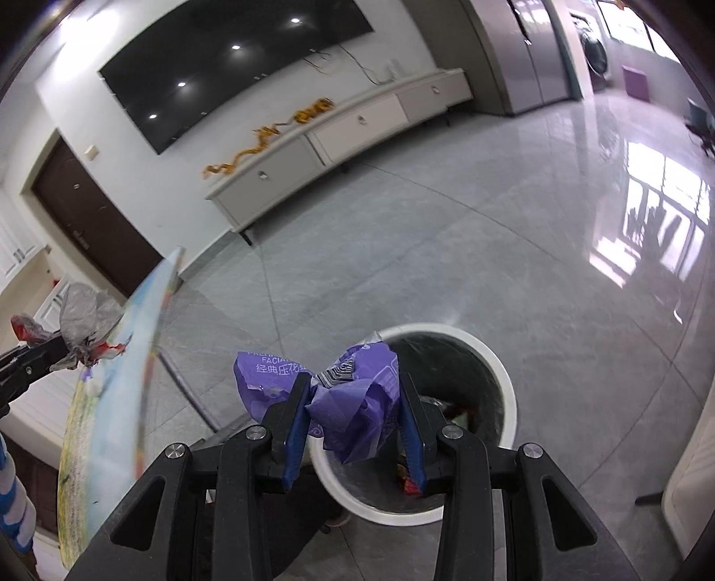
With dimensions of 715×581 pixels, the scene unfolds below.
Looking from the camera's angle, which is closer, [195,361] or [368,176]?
[195,361]

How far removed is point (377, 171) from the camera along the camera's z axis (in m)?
1.41

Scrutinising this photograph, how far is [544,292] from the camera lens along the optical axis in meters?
0.57

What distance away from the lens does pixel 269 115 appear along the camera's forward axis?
1316mm

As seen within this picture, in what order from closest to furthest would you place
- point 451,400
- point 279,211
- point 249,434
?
point 249,434
point 451,400
point 279,211

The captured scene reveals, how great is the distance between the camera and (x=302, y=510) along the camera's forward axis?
1.037ft

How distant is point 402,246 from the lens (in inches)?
35.69

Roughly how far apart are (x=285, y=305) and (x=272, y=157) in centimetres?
87.3

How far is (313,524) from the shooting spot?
0.32 metres

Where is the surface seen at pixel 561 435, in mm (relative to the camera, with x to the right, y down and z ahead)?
(399, 239, 374)

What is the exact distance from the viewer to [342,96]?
1.38 meters

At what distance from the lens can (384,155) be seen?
5.033ft

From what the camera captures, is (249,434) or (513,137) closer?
(249,434)

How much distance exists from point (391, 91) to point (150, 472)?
5.918 ft

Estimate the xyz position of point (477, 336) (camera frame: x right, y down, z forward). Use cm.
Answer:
(29.0, 6.0, 59.3)

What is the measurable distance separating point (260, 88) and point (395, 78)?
897 millimetres

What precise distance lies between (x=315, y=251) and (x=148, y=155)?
4.372 ft

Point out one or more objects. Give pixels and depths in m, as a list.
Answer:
- purple bag (352, 402): 0.096 m
